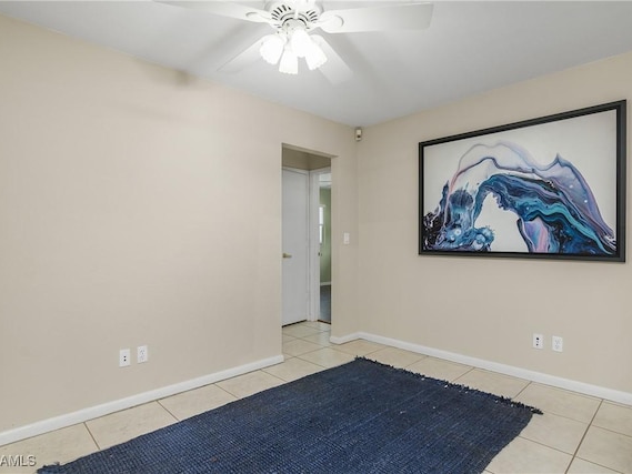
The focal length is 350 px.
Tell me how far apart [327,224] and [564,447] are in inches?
266

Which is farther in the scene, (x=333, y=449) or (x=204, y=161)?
(x=204, y=161)

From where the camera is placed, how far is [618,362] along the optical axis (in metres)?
2.55

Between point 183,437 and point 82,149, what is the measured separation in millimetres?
1916

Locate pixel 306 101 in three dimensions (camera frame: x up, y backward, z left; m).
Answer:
(1.27, -3.33, 0.09)

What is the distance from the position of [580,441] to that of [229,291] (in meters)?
2.58

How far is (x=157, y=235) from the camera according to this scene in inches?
103

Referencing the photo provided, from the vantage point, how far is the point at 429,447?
79.3 inches

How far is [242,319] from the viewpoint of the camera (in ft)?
10.3

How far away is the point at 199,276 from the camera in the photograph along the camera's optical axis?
2.85 meters

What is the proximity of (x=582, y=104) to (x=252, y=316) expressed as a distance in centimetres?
315

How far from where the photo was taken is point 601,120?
2.59 m

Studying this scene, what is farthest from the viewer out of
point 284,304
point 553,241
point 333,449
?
point 284,304

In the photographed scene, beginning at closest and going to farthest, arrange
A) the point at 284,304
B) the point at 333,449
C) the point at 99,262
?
the point at 333,449 → the point at 99,262 → the point at 284,304

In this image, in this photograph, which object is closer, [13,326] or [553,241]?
[13,326]

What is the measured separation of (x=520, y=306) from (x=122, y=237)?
317cm

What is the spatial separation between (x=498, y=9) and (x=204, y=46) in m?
1.80

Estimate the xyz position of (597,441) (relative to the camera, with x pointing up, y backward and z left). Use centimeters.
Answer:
(-119, -207, -164)

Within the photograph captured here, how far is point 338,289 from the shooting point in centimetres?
408

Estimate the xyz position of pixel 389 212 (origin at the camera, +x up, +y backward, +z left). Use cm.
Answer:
(27, -394, -81)

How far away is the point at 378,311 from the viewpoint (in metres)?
4.05

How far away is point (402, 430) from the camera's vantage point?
2.20m

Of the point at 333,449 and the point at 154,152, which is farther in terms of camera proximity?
the point at 154,152
